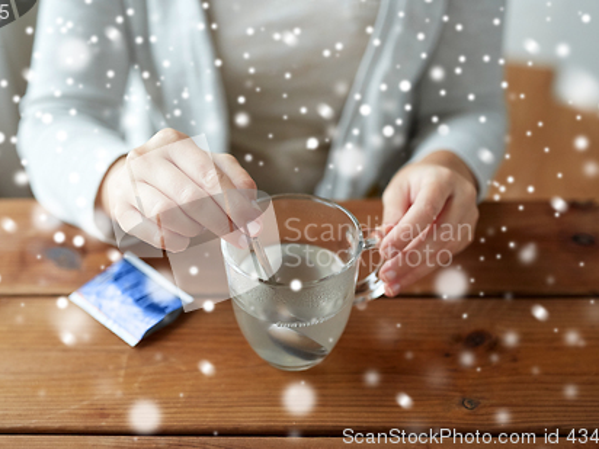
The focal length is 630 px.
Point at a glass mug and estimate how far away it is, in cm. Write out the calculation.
Pixel: (301, 281)
Edges: (271, 363), (329, 201)
Span in the image = √((329 - 271)² + (363 - 201)²) = 172 px
Real span ≈ 10.5 cm
Distance = focal length · real span / span in the image = 630 · 10.5 / 172 = 38.5 cm
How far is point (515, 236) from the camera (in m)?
0.513
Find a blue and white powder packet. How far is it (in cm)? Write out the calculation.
Pixel: (131, 300)
Edges: (70, 294), (189, 302)
Span in the image = √((189 - 70)² + (302 - 294)²) = 119 px
Real span ≈ 8.4 cm
Distance = focal length · real span / span in the image = 630 · 8.4 / 119 = 44.5 cm
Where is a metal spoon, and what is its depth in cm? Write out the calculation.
Pixel: (297, 343)
Edges: (268, 329), (326, 355)
Span in the image = √((326 - 268)² + (355 - 329)²) = 64 px
Real span ≈ 3.8 cm
Distance = focal length · real span / span in the image = 630 · 3.8 / 64 = 37.4 cm
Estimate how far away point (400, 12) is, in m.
0.601
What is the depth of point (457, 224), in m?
0.468
